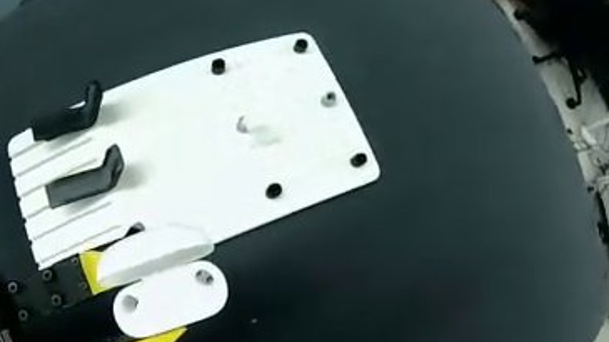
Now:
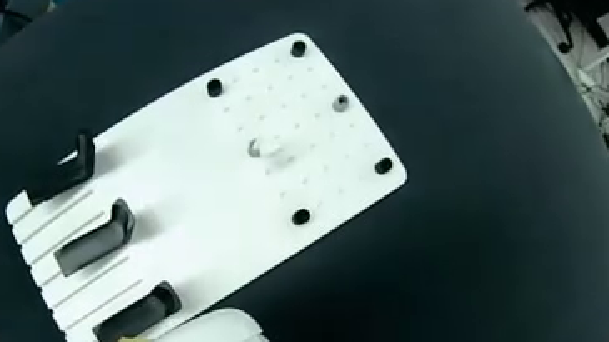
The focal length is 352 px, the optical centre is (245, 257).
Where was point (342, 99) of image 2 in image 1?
[331, 95]
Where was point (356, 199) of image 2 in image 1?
[328, 185]
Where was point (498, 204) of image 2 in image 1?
[466, 217]
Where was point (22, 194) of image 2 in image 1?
[27, 131]
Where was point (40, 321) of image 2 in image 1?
[19, 250]
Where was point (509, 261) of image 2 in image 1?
[471, 272]
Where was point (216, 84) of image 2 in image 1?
[220, 63]
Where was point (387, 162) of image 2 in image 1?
[362, 157]
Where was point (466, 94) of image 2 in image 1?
[452, 112]
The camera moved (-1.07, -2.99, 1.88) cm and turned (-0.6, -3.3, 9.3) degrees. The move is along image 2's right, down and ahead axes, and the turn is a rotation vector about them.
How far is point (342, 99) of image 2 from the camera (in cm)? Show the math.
Match in image 1: (331, 95)
Lens distortion: too large to triangulate
Estimated depth ≈ 24.9 cm
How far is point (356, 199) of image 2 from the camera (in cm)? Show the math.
Match in image 1: (328, 185)
Lens distortion: small
With the camera's turn undone = (328, 185) rotated by (0.6, 3.3, -9.3) degrees = (337, 166)
Parallax in y = 166 - 199 = -33 px
Pixels from centre = 166 - 257 = -91 px
Depth = (focal length * move down - pixels from centre * move ahead) / parallax = (352 * (-2.99) - (-91) * 1.88) / (-33) = (-1052.48 - (-171.08)) / (-33) = -881.4 / (-33) = 26.7 cm
